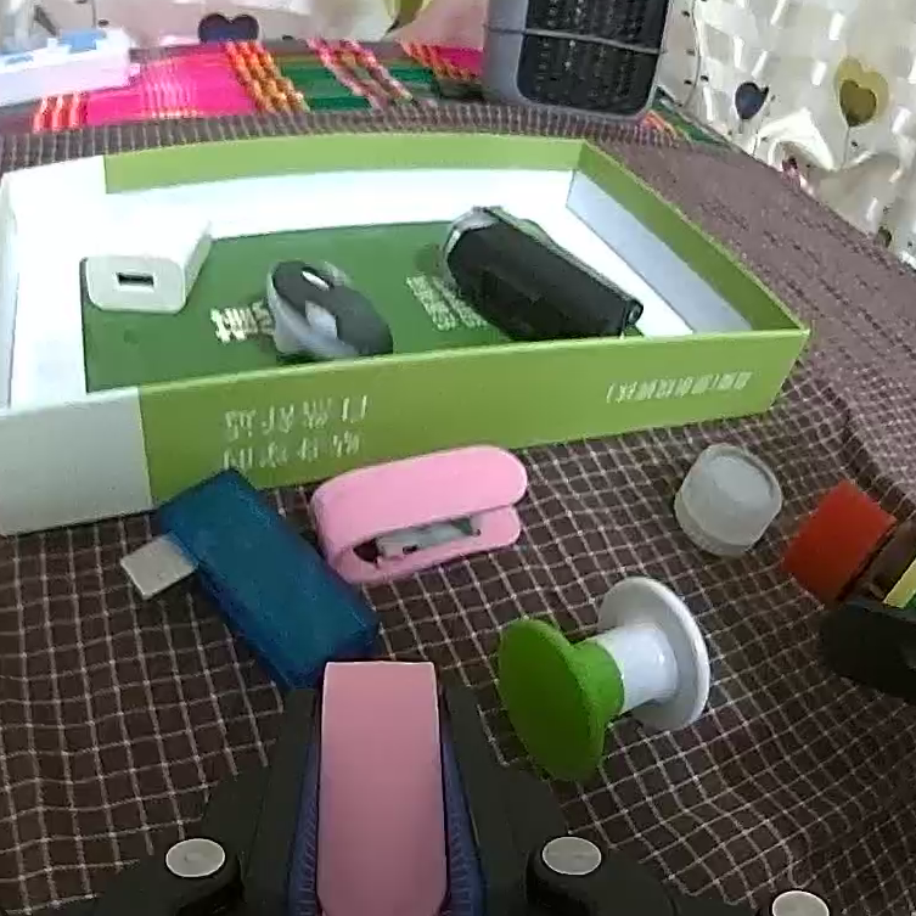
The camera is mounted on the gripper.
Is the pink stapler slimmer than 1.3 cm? no
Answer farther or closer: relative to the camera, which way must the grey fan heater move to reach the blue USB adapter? closer
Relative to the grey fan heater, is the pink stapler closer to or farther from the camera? closer
